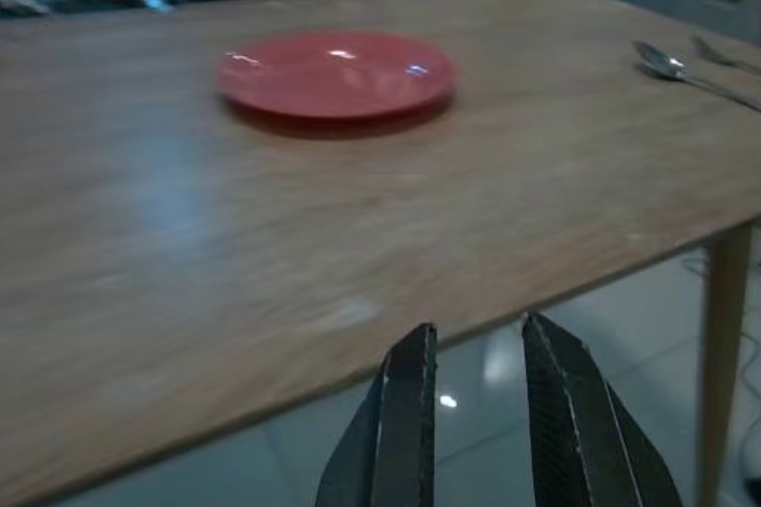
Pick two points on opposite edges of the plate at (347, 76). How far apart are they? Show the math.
Real size ~ 19.8 cm
Endpoints: (219, 76), (454, 76)
Size in pixels = 454 - 219 = 235 px
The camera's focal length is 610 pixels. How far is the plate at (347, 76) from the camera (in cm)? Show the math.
Depth = focal length * real size / size in pixels = 610 * 19.8 / 235 = 51.4 cm
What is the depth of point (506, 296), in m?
0.305
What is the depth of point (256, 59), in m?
0.552
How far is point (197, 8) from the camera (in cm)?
78.4
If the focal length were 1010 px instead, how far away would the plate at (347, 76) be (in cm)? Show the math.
Depth = focal length * real size / size in pixels = 1010 * 19.8 / 235 = 85.1 cm
